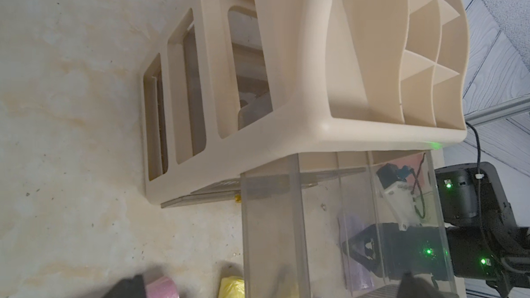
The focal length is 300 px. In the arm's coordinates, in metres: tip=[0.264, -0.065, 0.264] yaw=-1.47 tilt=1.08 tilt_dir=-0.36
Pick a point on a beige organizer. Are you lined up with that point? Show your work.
Beige organizer: at (288, 20)
Spot straight below the gripper: (88, 276)
Error right in the image ≈ 0.028 m
Error up in the image ≈ 0.125 m
Image right, in the arm's axes = (cos(yaw), sin(yaw)) = (cos(-1.47), sin(-1.47)) = (0.101, -0.995)
Image up, in the arm's axes = (-sin(yaw), cos(yaw)) = (0.995, 0.101)
Move = error right × image right + error up × image up = 0.028 × (0.101, -0.995) + 0.125 × (0.995, 0.101) = (0.127, -0.015) m
New position = tip + move = (0.264, -0.065) + (0.127, -0.015) = (0.391, -0.080) m
Length of the move = √(0.127² + (-0.015)²) = 0.128 m
Lined up (within 0.02 m)? 0.128 ≥ 0.02, so no
